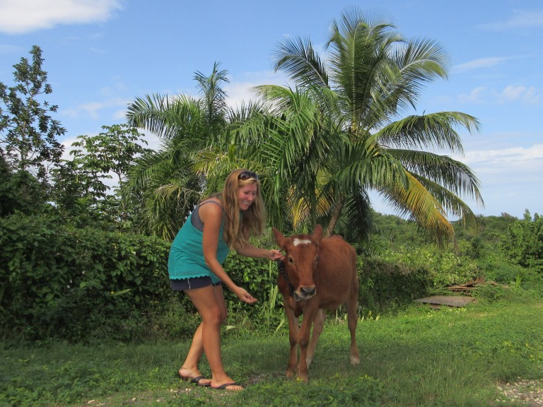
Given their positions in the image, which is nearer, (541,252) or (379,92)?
(379,92)

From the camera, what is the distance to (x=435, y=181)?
50.5ft

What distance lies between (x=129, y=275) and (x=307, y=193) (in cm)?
415

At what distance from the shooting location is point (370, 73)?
14.6 metres

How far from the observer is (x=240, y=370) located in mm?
5492

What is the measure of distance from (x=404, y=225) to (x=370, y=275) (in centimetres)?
2128

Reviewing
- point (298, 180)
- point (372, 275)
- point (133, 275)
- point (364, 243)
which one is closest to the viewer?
point (133, 275)

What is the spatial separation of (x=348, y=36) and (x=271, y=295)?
8693 millimetres

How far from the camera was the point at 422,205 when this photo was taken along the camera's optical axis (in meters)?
13.9

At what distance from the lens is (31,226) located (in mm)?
6499

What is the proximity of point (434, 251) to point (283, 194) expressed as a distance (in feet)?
35.7

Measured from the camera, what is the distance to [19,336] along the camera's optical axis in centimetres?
630

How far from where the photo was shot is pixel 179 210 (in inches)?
605

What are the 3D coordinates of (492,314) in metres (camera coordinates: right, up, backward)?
(5.00, -2.50, -11.96)

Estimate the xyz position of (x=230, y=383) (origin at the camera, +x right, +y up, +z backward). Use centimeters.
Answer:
(-36, -158, -462)

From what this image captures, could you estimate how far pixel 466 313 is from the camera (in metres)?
12.6

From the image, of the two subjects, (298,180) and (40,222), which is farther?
(298,180)

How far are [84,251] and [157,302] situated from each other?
5.16 ft

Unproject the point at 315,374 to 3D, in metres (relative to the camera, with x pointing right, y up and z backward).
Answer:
(0.47, -1.81, -5.54)

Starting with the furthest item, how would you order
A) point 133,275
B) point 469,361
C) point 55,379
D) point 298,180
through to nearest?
point 298,180 > point 133,275 > point 469,361 > point 55,379

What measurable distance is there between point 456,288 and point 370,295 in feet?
18.0

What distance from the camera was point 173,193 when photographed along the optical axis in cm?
1512
